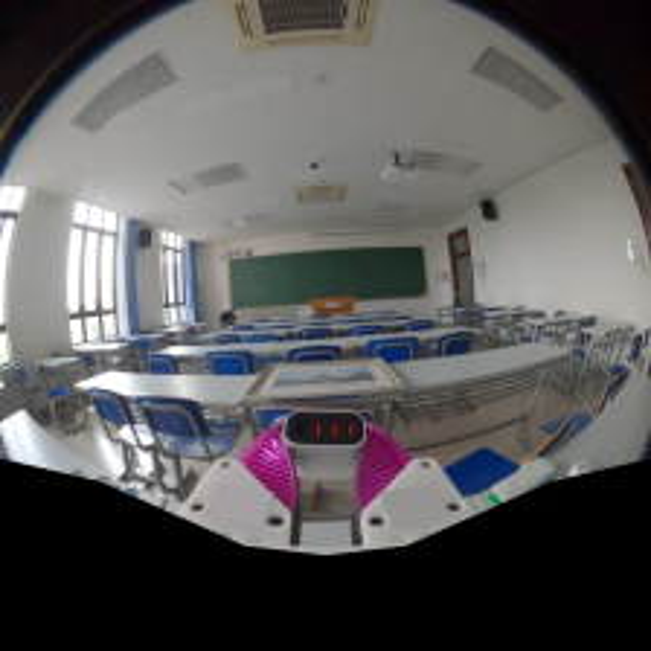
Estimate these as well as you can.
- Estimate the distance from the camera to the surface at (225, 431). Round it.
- 123 centimeters
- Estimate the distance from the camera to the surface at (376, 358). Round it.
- 133 centimeters
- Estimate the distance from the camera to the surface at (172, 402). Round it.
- 85 centimeters
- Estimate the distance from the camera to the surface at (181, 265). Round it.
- 585 centimeters
